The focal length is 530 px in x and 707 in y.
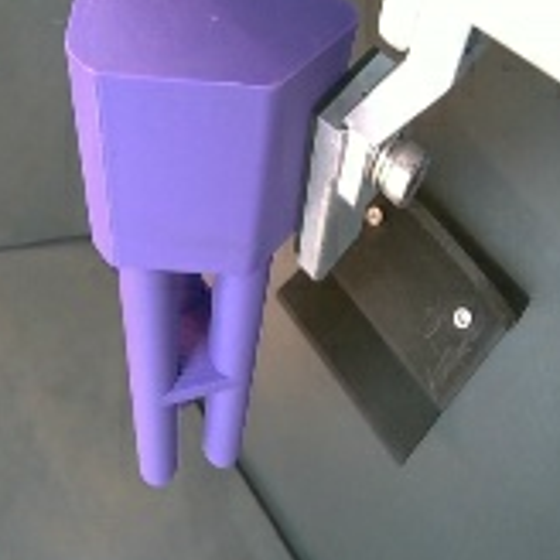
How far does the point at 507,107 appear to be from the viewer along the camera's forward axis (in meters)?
0.344

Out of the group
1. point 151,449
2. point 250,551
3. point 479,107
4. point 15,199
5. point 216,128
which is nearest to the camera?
point 216,128

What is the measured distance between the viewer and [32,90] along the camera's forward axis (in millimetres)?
436

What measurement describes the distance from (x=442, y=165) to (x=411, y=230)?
37 millimetres

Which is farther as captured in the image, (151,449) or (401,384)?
(401,384)

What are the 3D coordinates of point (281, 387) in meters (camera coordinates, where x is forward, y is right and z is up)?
(0.429, 0.000, -0.064)

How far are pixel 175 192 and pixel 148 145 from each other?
11mm

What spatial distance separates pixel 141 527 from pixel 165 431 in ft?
0.909

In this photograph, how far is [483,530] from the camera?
0.368 m

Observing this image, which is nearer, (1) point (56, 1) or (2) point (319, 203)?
(2) point (319, 203)

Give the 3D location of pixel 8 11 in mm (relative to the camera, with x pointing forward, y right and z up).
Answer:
(407, -221, 165)

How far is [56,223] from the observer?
49.0 cm

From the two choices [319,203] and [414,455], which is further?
[414,455]

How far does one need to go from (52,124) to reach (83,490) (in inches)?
9.38

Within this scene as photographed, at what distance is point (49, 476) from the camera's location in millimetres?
427

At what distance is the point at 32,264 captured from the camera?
0.493 meters

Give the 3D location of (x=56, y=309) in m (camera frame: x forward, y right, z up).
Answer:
(0.479, -0.209, -0.021)

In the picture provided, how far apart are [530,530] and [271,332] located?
0.657ft

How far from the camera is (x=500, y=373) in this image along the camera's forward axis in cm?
35.6

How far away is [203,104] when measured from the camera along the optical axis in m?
0.103

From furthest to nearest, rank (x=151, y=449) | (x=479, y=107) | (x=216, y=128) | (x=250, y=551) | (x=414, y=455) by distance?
(x=250, y=551), (x=414, y=455), (x=479, y=107), (x=151, y=449), (x=216, y=128)

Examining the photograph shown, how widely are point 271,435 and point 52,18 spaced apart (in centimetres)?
31.2

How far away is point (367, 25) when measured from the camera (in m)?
0.380
